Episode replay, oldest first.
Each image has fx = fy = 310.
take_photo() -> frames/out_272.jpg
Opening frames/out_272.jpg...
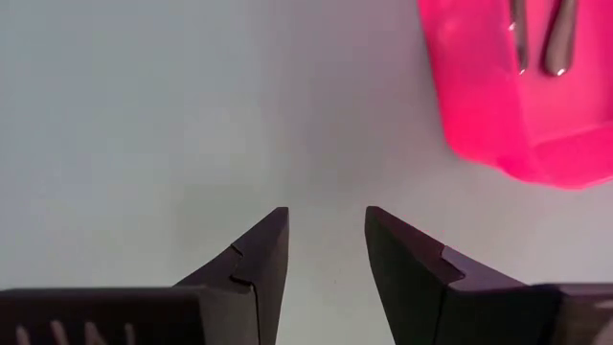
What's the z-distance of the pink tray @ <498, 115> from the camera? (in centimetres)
13.0 cm
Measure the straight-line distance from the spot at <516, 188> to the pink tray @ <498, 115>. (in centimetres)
8.9 cm
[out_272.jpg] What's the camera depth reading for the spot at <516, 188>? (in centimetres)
19.4 cm
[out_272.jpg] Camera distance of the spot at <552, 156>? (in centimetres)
16.4 cm
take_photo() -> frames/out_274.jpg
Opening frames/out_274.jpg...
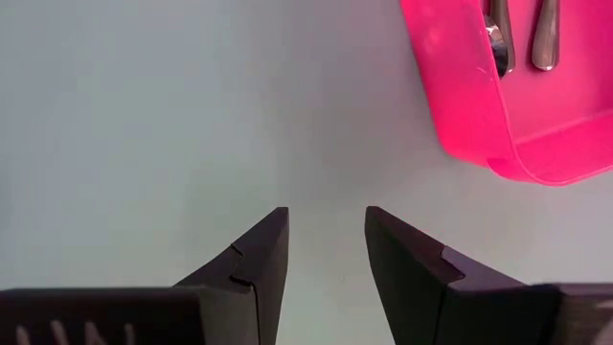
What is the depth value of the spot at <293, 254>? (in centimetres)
18.8 cm
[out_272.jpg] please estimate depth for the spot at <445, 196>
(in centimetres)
19.0 cm
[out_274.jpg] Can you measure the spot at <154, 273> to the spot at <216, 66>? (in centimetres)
12.5 cm
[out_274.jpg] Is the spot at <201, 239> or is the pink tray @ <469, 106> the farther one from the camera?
the spot at <201, 239>
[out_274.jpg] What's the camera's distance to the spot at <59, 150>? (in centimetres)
17.1 cm
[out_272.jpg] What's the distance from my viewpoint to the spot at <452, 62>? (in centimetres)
15.5 cm
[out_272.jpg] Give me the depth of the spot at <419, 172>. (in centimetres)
18.7 cm
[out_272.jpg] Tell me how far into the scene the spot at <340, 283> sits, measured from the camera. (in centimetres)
18.7 cm
